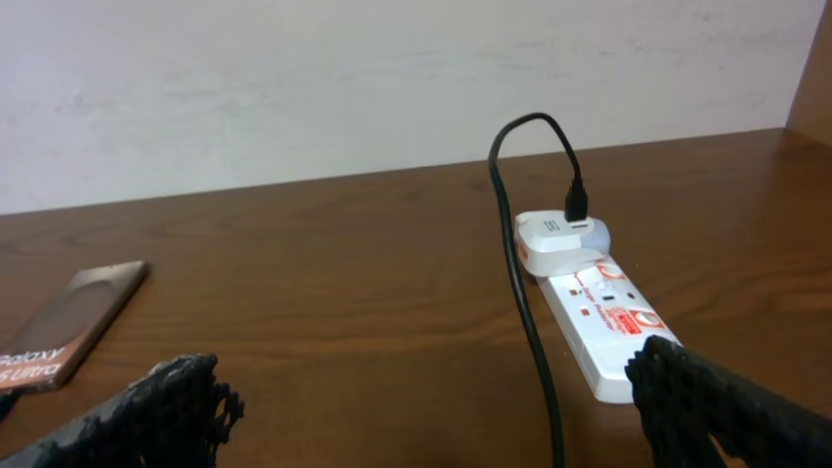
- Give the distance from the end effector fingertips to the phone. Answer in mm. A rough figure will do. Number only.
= 395
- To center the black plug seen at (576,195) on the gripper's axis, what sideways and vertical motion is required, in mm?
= right 128 / down 40
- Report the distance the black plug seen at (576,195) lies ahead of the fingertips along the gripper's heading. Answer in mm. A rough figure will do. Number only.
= 243
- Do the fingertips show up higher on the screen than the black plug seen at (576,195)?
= no
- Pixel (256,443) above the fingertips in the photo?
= no
